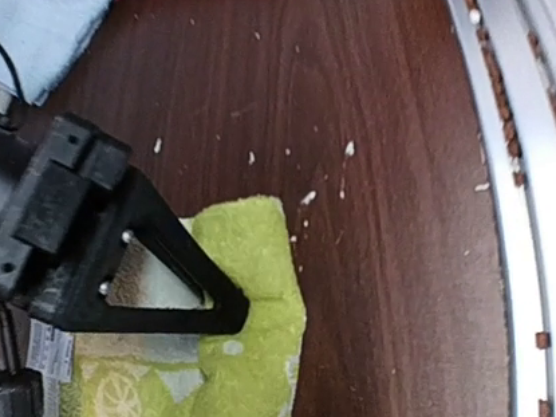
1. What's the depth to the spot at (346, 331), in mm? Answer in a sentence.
The camera is separated from the spot at (346, 331) by 195 mm.
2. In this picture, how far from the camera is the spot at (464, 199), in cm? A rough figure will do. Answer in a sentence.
The distance between the lens and the spot at (464, 199) is 20 cm.
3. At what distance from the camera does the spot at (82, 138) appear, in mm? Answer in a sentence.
The range from the camera to the spot at (82, 138) is 134 mm.
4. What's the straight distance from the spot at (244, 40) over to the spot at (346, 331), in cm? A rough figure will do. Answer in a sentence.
In the real scene, the spot at (244, 40) and the spot at (346, 331) are separated by 19 cm, point to point.
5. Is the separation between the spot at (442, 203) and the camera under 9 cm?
No.
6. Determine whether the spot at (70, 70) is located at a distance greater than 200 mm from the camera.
Yes.
